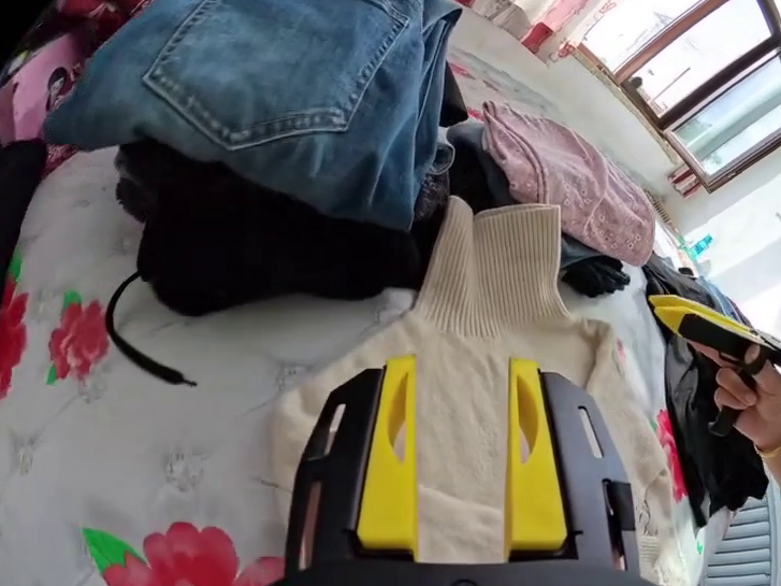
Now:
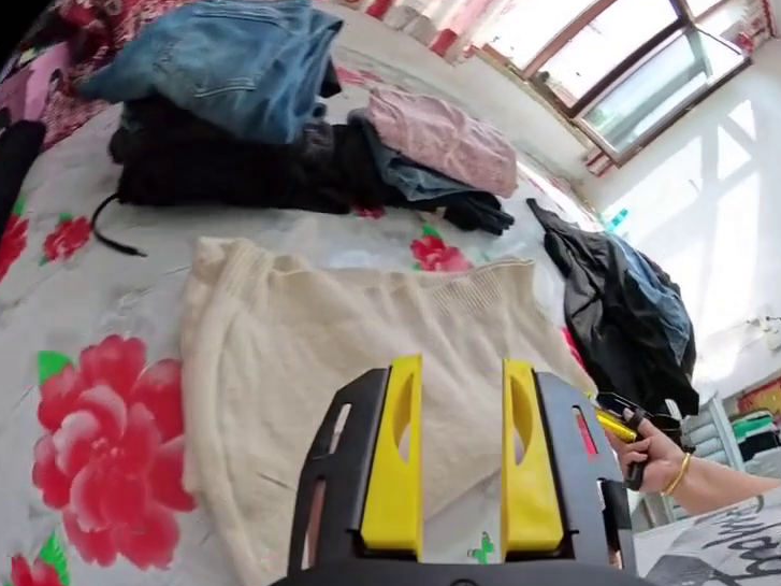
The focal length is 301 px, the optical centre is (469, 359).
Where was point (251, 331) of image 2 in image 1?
hidden
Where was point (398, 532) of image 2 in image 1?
on the gripper
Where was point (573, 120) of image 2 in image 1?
[663, 133]
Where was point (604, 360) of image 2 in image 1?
[695, 446]
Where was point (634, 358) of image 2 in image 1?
[718, 437]
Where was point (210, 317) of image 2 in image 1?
hidden
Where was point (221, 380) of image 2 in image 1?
out of view
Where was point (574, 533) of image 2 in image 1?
on the gripper
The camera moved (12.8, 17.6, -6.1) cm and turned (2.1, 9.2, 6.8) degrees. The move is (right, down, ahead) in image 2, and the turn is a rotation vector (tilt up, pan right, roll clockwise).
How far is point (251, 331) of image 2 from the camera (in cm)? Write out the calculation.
Same point in image 1: hidden, so can't triangulate
Depth by eye: about 23.6 cm
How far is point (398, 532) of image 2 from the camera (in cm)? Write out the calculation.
Same point in image 1: it moves with the camera, so can't triangulate
Depth by eye: about 6.1 cm
